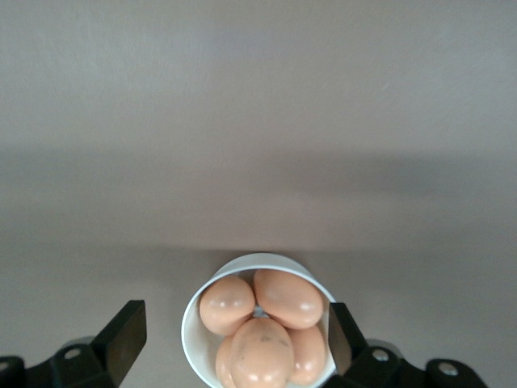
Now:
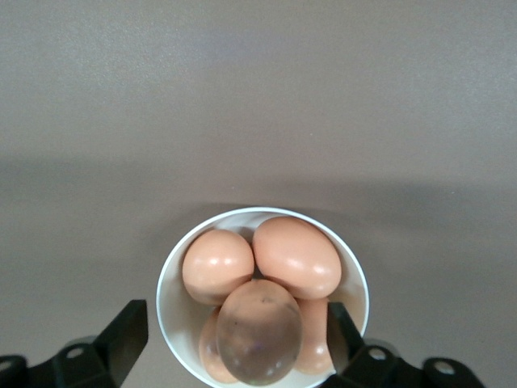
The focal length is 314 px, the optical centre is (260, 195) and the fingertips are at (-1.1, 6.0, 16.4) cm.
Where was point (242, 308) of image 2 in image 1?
[247, 346]
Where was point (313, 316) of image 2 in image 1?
[302, 341]
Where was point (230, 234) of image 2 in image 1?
[235, 281]
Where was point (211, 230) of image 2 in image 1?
[220, 280]
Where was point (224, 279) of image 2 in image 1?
[233, 317]
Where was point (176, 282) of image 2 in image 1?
[196, 318]
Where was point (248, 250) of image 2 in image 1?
[250, 292]
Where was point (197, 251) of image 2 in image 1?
[211, 296]
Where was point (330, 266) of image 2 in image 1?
[313, 304]
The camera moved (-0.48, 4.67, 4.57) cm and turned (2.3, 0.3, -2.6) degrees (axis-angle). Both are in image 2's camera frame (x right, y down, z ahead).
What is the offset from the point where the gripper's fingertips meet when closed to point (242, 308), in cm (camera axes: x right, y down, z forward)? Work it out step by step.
In image 1: (247, 346)
Lens distortion: small
With the camera's turn undone = (247, 346) rotated by (-2.3, -0.3, 2.6) degrees = (238, 361)
Parallax in y = 361 − 308 = 53 px
Pixels from centre = 361 − 195 = 166 px
Depth = (focal length × move down − pixels from centre × move ahead) / parallax = (314 × 4.67 − 166 × 4.57) / 53 = (1466.38 − 758.62) / 53 = 707.76 / 53 = 13.4 cm
Right of the camera = (x − centre x) × depth / focal length = (242 − 260) × 13.4 / 314 = -0.8 cm
Down from the camera = (y − centre y) × depth / focal length = (308 − 195) × 13.4 / 314 = 4.8 cm
From the fingertips = (right, down, depth) − fingertips = (-0.8, 4.8, 13.4) − (-1.1, 6.0, 16.4) = (0.3, -1.2, -3.0) cm
Would the fingertips close on that exact spot? maybe
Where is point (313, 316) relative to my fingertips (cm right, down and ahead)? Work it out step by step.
In image 1: (302, 341)
Lens distortion: small
With the camera's turn undone = (302, 341) rotated by (-2.3, -0.3, 2.6) degrees = (294, 358)
Parallax in y = 358 − 316 = 42 px
Pixels from centre = 358 − 195 = 163 px
Depth = (focal length × move down − pixels from centre × move ahead) / parallax = (314 × 4.67 − 163 × 4.57) / 42 = (1466.38 − 744.91) / 42 = 721.47 / 42 = 17.2 cm
Right of the camera = (x − centre x) × depth / focal length = (313 − 260) × 17.2 / 314 = 2.9 cm
Down from the camera = (y − centre y) × depth / focal length = (316 − 195) × 17.2 / 314 = 6.6 cm
From the fingertips = (right, down, depth) − fingertips = (2.9, 6.6, 17.2) − (-1.1, 6.0, 16.4) = (4.0, 0.6, 0.8) cm
Would the fingertips close on that exact spot? maybe
